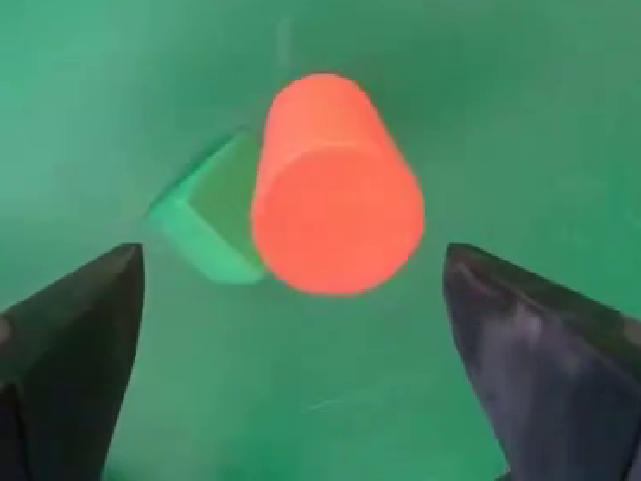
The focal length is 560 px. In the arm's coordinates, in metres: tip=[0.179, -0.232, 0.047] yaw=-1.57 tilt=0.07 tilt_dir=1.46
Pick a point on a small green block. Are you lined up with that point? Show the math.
Small green block: at (208, 211)
Spot straight below the gripper: (301, 270)
Gap right in the image: about -0.026 m
Gap up in the image: about -0.010 m (measured parallel to the ground, though from here the point appears above the landing spot)
Image right, in the arm's axes = (cos(yaw), sin(yaw)) = (cos(-1.57), sin(-1.57)) = (0.001, -1.000)
Image up, in the arm's axes = (-sin(yaw), cos(yaw)) = (1.000, 0.001)
Move = gap right * image right + gap up * image up = -0.026 * (0.001, -1.000) + (-0.010) * (1.000, 0.001) = (-0.010, 0.026) m
New position = tip + move = (0.179, -0.232) + (-0.010, 0.026) = (0.169, -0.206) m
Distance to move = sqrt((-0.010)^2 + 0.026^2) = 0.028 m
Lined up (within 0.02 m)? 0.028 >= 0.02, so no
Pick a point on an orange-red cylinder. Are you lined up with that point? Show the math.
Orange-red cylinder: at (336, 184)
Spot straight below the gripper: (301, 270)
Gap right in the image: about 0.006 m
Gap up in the image: about 0.019 m
Image right, in the arm's axes = (cos(yaw), sin(yaw)) = (cos(-1.57), sin(-1.57)) = (0.001, -1.000)
Image up, in the arm's axes = (-sin(yaw), cos(yaw)) = (1.000, 0.001)
Move = gap right * image right + gap up * image up = 0.006 * (0.001, -1.000) + 0.019 * (1.000, 0.001) = (0.019, -0.006) m
New position = tip + move = (0.179, -0.232) + (0.019, -0.006) = (0.198, -0.238) m
Distance to move = sqrt(0.019^2 + (-0.006)^2) = 0.01992 m
Lined up (within 0.02 m)? 0.01992 < 0.02, so yes
